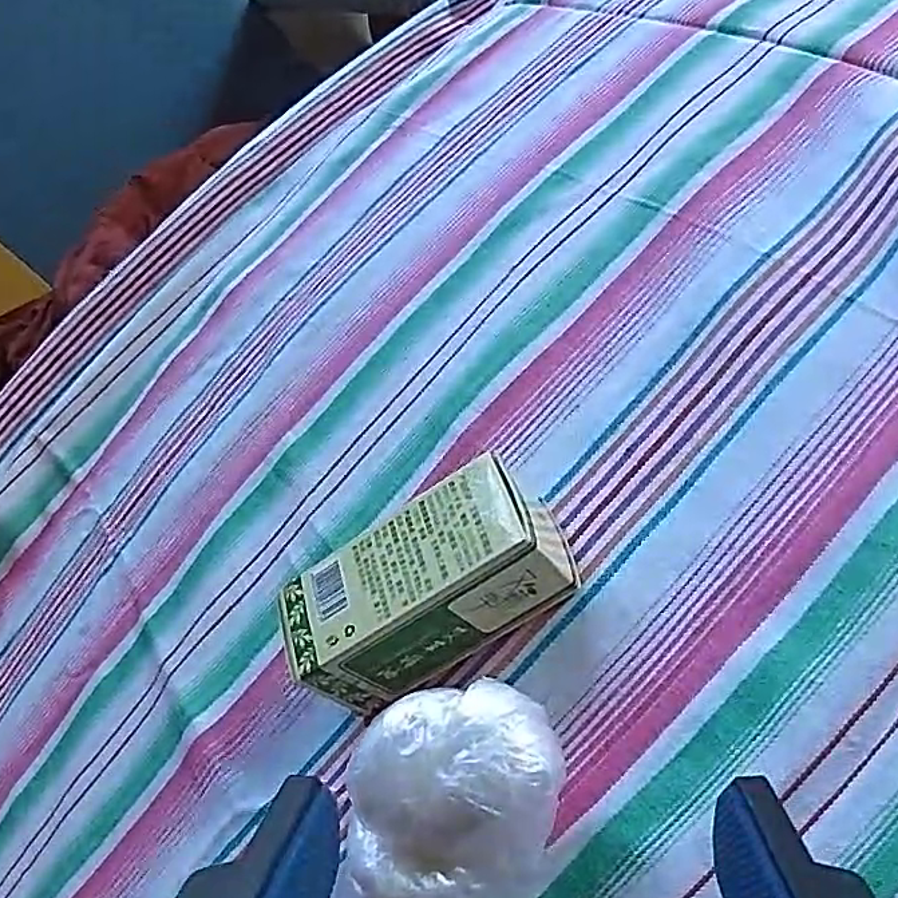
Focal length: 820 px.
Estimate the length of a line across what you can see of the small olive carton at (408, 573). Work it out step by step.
Real span ~ 4.0 cm
Edge pixels: (377, 523), (461, 657)
Span in pixels = sqrt((461 - 377)**2 + (657 - 523)**2) = 158 px
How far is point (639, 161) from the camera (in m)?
0.266
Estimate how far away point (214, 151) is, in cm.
62.9
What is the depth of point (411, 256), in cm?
30.2
